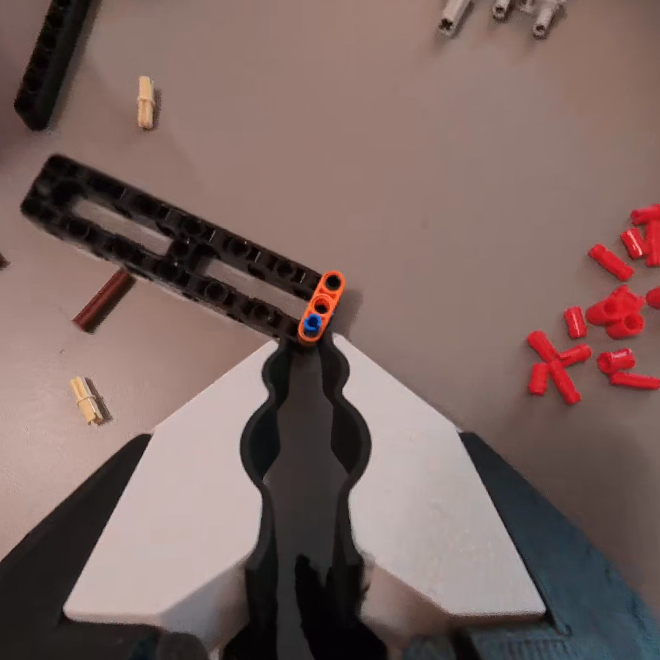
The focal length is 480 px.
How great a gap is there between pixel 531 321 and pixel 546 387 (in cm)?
2.4

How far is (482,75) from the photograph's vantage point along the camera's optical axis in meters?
0.190

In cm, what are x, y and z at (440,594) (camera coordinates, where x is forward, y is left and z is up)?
(6.2, -1.5, -3.7)

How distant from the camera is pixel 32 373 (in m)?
0.146

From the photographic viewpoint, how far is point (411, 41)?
7.52 inches

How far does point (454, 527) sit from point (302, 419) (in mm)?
83

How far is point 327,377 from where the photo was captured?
127 mm

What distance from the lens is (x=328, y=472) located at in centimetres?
14.6

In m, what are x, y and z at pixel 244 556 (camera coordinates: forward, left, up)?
(0.066, 0.013, -0.034)

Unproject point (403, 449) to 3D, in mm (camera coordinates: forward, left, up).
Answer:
(89, -14, -24)

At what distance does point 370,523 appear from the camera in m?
0.072

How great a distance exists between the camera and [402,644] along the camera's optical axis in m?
0.065

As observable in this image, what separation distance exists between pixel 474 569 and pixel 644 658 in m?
0.021

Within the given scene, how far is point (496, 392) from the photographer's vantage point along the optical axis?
0.520ft

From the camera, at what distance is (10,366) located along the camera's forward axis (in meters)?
0.146
